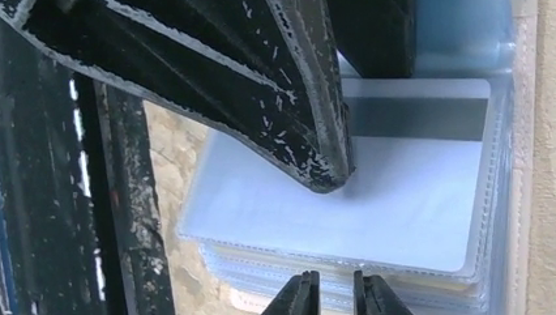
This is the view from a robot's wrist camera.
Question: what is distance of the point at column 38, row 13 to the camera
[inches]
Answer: The camera is 4.7 inches from the point at column 38, row 13.

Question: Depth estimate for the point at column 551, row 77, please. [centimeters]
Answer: I'd estimate 15.2 centimeters.

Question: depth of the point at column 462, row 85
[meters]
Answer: About 0.152 meters.

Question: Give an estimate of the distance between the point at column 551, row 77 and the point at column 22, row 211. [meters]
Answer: 0.235 meters

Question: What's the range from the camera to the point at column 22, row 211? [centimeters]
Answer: That's 27.6 centimeters.

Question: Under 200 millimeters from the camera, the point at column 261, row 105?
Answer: Yes

